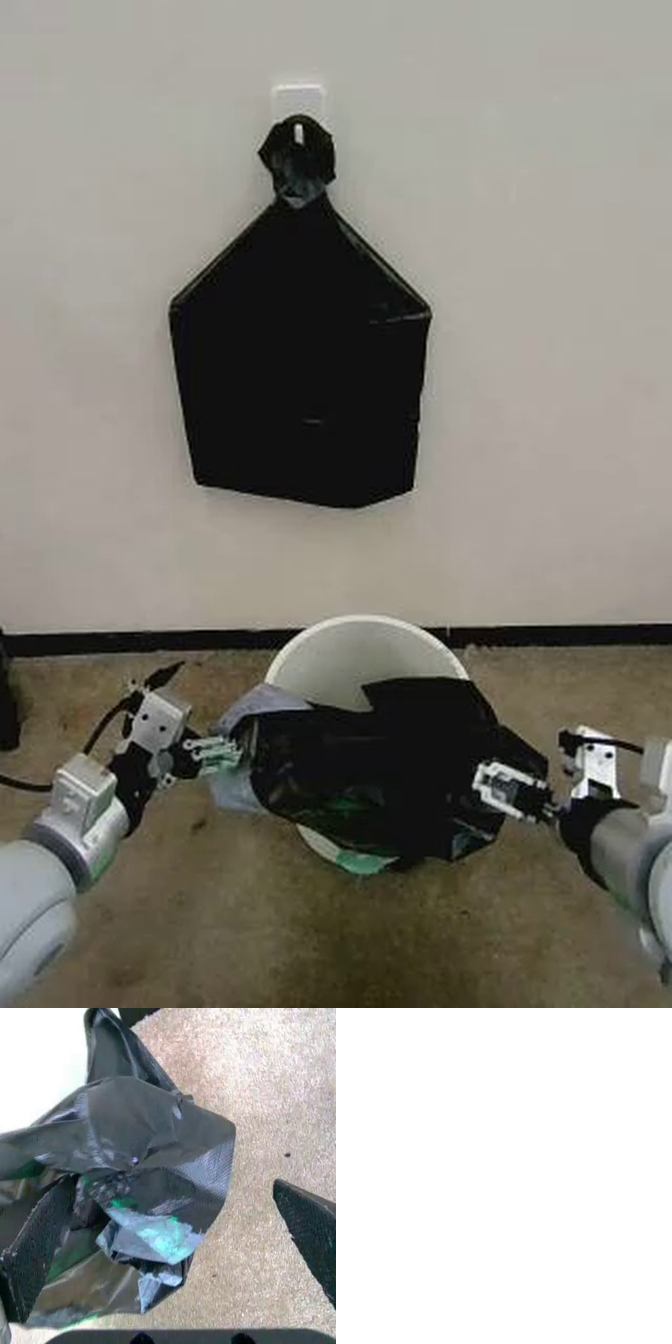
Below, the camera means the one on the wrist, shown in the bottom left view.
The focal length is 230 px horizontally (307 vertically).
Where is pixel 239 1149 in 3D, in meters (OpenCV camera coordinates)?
(0.119, -0.033, 0.394)

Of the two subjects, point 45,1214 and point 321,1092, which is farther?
point 321,1092

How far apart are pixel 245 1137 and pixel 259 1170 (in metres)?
0.048

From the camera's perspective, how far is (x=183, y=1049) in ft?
1.504

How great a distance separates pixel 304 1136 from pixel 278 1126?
0.123ft

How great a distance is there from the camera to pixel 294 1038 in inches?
15.55

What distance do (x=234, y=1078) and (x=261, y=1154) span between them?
0.115 metres

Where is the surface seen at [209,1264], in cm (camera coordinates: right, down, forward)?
(6.6, 10.7, 37.2)

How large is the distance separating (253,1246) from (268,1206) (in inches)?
2.05

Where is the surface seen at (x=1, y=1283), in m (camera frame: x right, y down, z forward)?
(-0.051, 0.025, 0.064)

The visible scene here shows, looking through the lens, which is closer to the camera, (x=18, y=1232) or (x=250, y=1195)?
(x=18, y=1232)

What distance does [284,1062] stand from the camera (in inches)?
15.55

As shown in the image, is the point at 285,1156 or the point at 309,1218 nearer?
the point at 309,1218

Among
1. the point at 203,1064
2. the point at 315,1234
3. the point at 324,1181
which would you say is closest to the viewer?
the point at 315,1234

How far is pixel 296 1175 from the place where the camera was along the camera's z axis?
361mm

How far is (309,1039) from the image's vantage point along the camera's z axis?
0.388 meters

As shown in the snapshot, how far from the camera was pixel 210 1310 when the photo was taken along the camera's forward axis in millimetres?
359

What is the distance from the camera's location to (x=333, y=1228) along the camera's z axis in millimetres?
88

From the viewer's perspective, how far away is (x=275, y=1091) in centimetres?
39.2

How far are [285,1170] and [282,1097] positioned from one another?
0.092 metres

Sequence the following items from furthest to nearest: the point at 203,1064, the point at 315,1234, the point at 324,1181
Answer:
the point at 203,1064 > the point at 324,1181 > the point at 315,1234

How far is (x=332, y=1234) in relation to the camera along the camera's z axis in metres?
0.089

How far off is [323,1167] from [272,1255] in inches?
4.82
